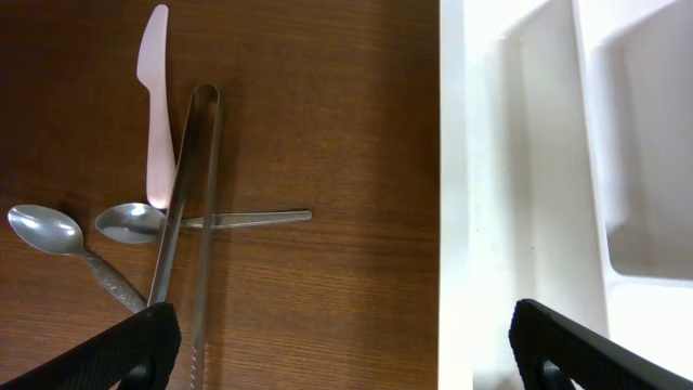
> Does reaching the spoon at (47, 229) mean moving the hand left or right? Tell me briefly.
Left for the spoon at (47, 229).
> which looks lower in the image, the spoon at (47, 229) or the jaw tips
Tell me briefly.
In the image, the jaw tips appear lower than the spoon at (47, 229).
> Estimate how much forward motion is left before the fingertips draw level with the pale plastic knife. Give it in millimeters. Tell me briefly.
233 millimeters or so.
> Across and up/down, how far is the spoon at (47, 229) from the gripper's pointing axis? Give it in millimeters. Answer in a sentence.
The gripper should go 195 millimeters to the left and 47 millimeters down.
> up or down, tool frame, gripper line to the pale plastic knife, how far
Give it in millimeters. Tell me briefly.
Just 56 millimeters up.
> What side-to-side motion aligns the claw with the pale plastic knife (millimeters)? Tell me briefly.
Maybe 156 millimeters to the left.
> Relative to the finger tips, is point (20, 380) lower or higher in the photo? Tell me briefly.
In the photo, point (20, 380) appears lower than the finger tips.
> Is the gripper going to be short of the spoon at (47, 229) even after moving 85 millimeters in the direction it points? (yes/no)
Yes.
